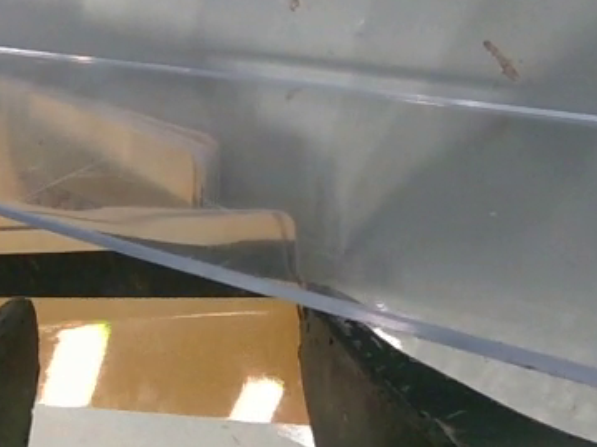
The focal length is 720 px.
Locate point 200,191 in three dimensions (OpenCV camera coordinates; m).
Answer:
(-0.022, -0.007, 0.154)

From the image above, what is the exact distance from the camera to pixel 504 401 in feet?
0.48

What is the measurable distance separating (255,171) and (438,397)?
6.9 centimetres

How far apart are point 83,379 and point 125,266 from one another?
31 mm

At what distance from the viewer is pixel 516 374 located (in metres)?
0.14

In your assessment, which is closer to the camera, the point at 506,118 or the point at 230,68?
the point at 506,118

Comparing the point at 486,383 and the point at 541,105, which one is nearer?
the point at 541,105

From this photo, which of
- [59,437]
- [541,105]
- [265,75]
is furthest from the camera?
[59,437]

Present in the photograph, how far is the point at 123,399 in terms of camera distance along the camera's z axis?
0.16 m

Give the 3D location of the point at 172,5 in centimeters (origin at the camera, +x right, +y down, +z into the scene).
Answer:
(-2.5, -4.4, 14.1)

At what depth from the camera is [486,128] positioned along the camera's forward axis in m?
0.12

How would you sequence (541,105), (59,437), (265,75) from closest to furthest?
(541,105) < (265,75) < (59,437)

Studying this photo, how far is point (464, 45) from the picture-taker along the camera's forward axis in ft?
0.39

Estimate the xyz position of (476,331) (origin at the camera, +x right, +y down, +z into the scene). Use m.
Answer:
(0.033, 0.021, 0.144)

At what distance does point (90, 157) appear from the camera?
0.516 feet

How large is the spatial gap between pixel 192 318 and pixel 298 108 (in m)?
0.05

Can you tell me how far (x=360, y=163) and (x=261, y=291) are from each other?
1.24 inches

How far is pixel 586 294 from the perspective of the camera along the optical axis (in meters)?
0.13

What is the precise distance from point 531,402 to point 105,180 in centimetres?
9.7

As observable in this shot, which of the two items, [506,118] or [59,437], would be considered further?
[59,437]

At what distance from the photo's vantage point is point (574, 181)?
121 millimetres

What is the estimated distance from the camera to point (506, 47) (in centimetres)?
11.6

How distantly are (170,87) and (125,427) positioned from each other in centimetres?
12.8
